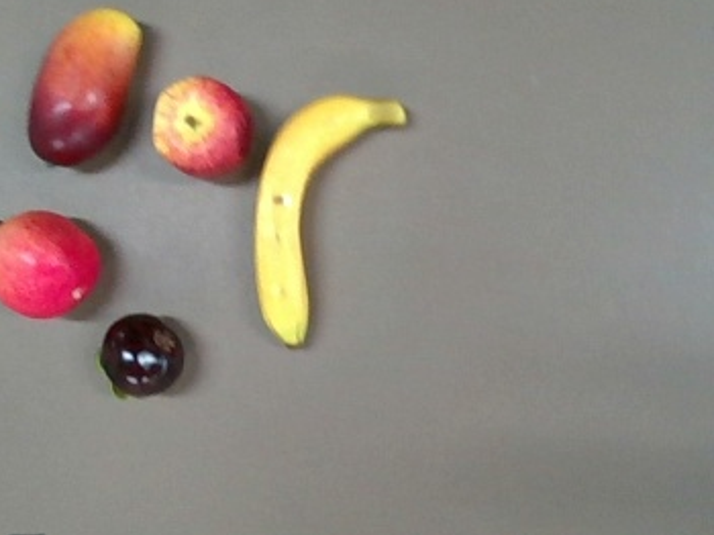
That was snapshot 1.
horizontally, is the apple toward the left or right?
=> Left
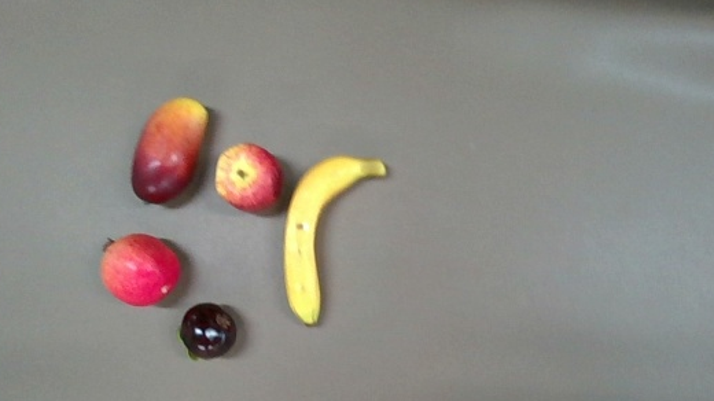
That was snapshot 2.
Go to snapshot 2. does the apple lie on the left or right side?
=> Left
